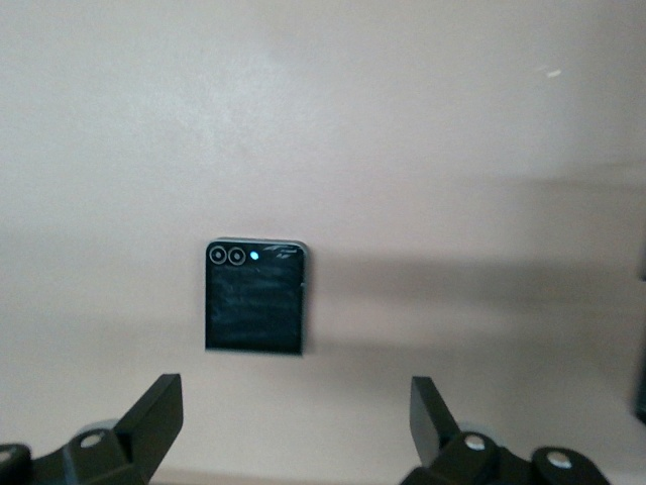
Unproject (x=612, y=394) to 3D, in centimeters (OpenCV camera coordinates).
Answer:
(21.2, 11.1, 28.6)

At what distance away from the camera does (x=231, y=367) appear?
0.984 feet

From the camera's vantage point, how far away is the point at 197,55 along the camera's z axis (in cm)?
27.1

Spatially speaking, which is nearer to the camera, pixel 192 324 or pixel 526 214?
pixel 526 214

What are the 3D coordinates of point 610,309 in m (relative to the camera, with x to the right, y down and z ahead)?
(0.205, 0.047, 0.279)

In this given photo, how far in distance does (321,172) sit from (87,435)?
209 mm

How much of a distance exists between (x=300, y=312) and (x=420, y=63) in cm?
19.1

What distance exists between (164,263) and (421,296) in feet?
0.63

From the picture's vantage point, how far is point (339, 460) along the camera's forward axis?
306mm

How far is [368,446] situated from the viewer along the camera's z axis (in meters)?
0.30

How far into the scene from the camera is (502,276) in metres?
0.28

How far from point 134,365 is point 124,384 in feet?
0.06

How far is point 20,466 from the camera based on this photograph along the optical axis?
9.7cm

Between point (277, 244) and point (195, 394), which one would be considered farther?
point (195, 394)

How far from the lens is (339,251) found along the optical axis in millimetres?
284

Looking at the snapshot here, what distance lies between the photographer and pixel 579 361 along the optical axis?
284 millimetres

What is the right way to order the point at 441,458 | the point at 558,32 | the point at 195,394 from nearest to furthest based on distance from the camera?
the point at 441,458, the point at 558,32, the point at 195,394

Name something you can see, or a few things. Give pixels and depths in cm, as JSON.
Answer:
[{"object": "phone", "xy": [255, 298], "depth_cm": 27.8}]
